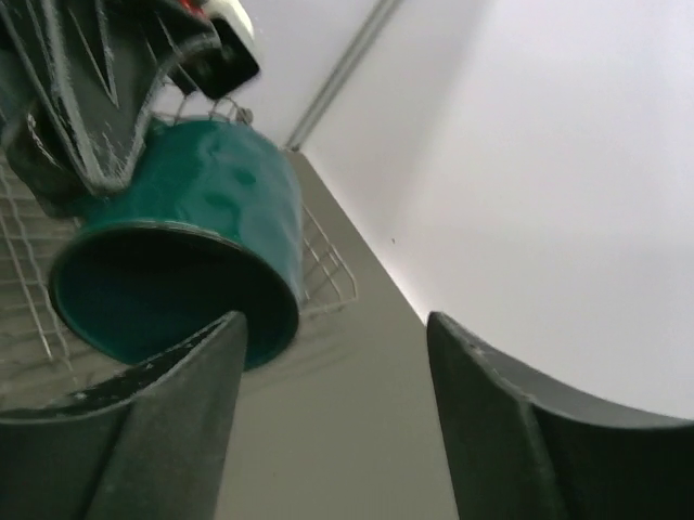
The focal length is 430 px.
Question: Hey, the gripper's getting a bit close to the dark green mug — which way should it scoot sideways to back off?
Answer: right

Question: The dish rack seen at [47, 363] right or left of gripper?
Answer: left

Question: To be placed on the dark green mug, does the dish rack seen at [47, 363] have to go down or up in the frame?
Answer: up

Question: Versus the dark green mug, is the dish rack seen at [47, 363] closer or farther in camera depth?
Answer: farther

